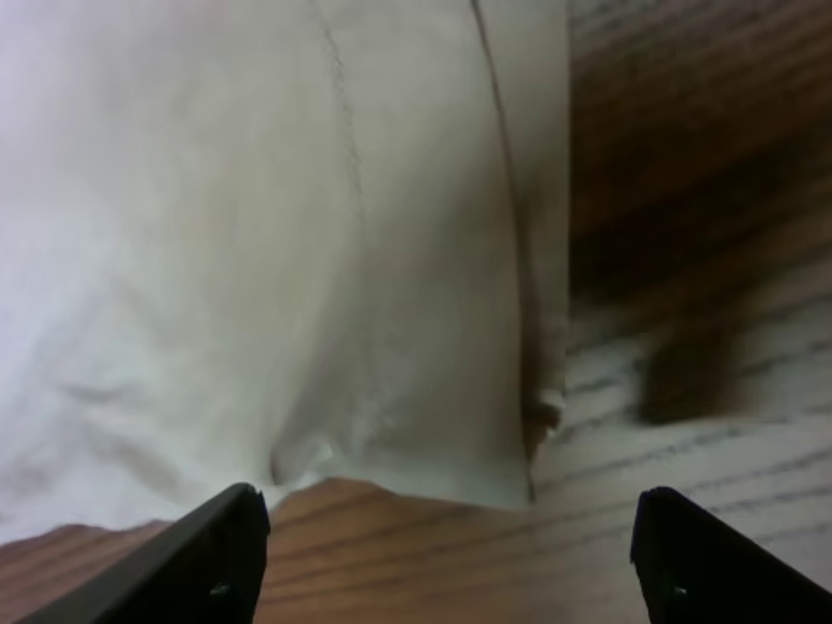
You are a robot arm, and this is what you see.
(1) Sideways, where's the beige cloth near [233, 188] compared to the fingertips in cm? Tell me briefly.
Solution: Just about 4.5 centimeters left.
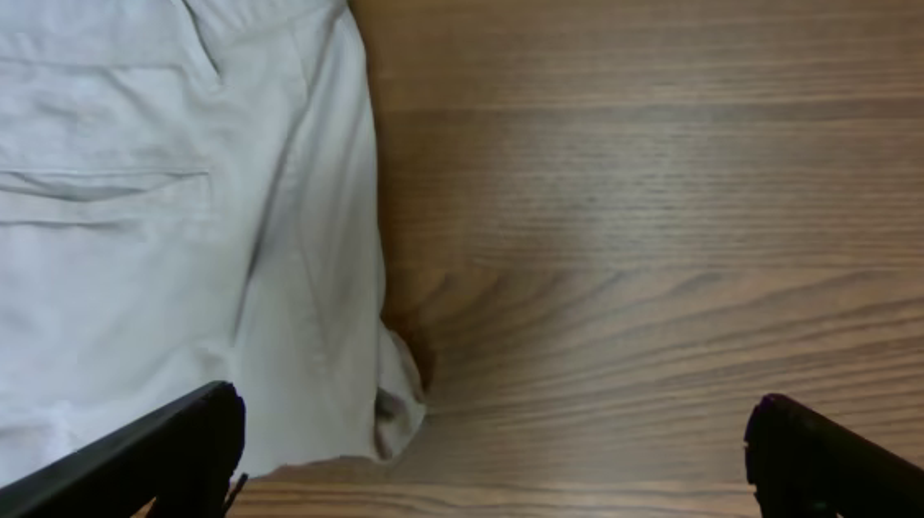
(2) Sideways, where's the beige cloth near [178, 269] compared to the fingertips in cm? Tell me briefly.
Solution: Just about 18.1 centimeters left.
